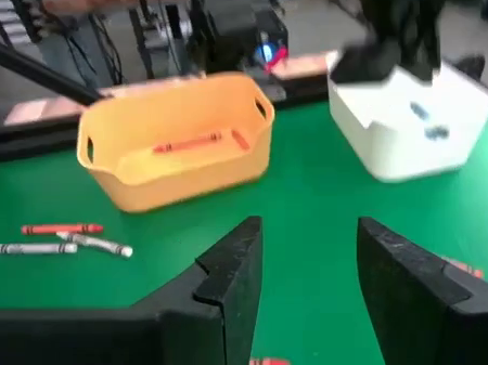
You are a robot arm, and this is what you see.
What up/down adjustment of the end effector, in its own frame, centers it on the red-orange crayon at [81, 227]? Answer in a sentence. The up/down move of the end effector in its own frame that lines it up with the red-orange crayon at [81, 227] is 12.6 cm down.
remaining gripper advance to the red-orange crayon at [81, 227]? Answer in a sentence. Projected onto the approach axis, the distance from the fingertips to the red-orange crayon at [81, 227] comes to 22.9 cm.
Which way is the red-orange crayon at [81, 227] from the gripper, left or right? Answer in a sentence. The red-orange crayon at [81, 227] lies to the gripper's left.
